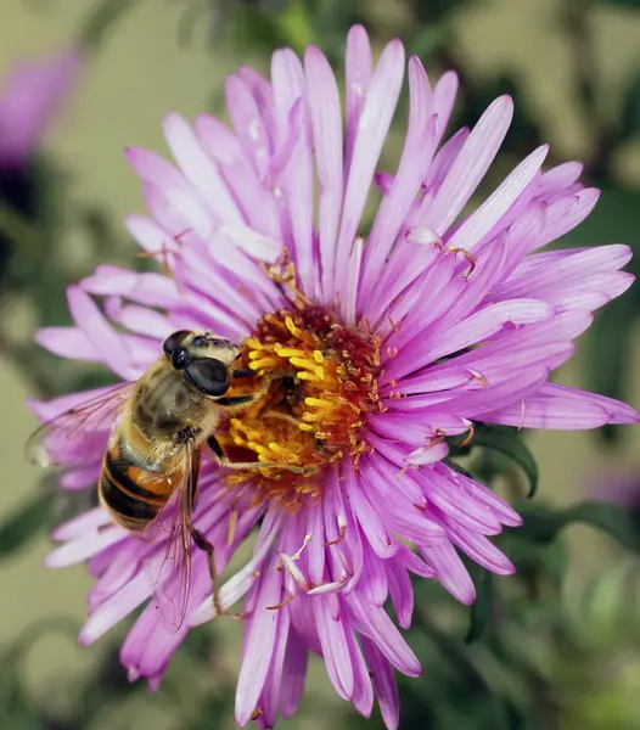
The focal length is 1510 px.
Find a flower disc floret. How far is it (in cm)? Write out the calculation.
Pixel: (304, 400)
Endpoints: (273, 498), (331, 313)
Apparent span = sqrt((331 - 273)^2 + (498 - 313)^2) = 194 px
Physical span: about 1.1 cm
Distance from the camera = focal length * physical span / apparent span = 1510 * 1.1 / 194 = 8.6 cm
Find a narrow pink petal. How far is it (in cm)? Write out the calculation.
Pixel: (369, 147)
Endpoints: (335, 293), (396, 40)
Apparent span = sqrt((396 - 335)^2 + (293 - 40)^2) = 260 px
Physical span: about 1.4 cm
Distance from the camera = focal length * physical span / apparent span = 1510 * 1.4 / 260 = 8.1 cm
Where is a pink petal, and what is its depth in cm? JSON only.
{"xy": [469, 166], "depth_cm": 7.8}
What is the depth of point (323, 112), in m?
0.083
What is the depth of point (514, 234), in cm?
7.4
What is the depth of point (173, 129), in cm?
9.0
